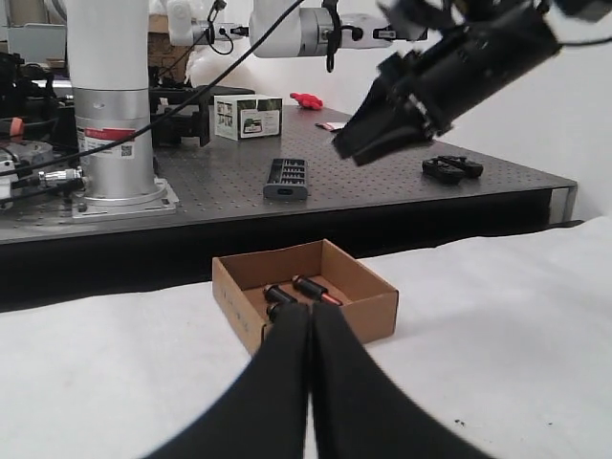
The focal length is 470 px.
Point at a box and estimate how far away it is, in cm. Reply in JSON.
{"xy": [363, 316], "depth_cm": 44.7}
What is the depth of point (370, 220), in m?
0.699
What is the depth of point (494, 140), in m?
1.040
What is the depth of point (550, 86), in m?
0.905
